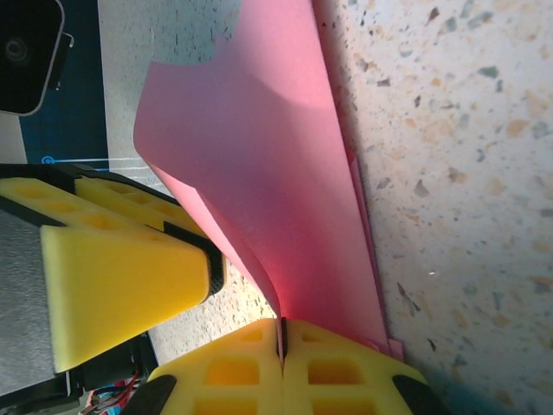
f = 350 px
Who's farther from the camera here, the surface at (x=486, y=312) or the surface at (x=58, y=340)?
=> the surface at (x=58, y=340)
Estimate depth: the surface at (x=399, y=371).
=> 6.3 cm
Tell me the distance from the viewpoint to the surface at (x=416, y=280).
=> 6.7 cm
Is the surface at (x=91, y=305) nearer to the point the photo was taken from than the surface at (x=169, y=55)?
=> yes
Find the real distance, not the image one, between the surface at (x=91, y=305) and the surface at (x=77, y=224).
=> 2.0 cm
How far from the camera would you say the surface at (x=77, y=224) is?
=> 8.3 cm
Find the real distance, not the image one, between the surface at (x=416, y=280) and the surface at (x=486, y=312).
=> 1.4 cm
